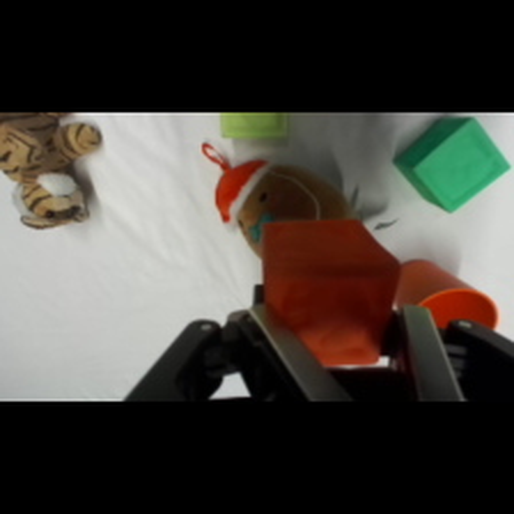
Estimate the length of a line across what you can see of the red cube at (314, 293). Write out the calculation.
True span: about 5.2 cm
Edges: (265, 293), (393, 293)
Span in pixels = 393 - 265 = 128 px
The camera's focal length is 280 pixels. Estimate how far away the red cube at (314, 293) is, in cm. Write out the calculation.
Depth = focal length * true span / span in pixels = 280 * 5.2 / 128 = 11.4 cm
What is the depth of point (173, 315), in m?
0.382
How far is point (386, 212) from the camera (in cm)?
30.1
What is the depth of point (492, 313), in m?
0.255
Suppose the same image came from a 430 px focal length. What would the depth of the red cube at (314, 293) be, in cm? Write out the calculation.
Depth = focal length * true span / span in pixels = 430 * 5.2 / 128 = 17.5 cm
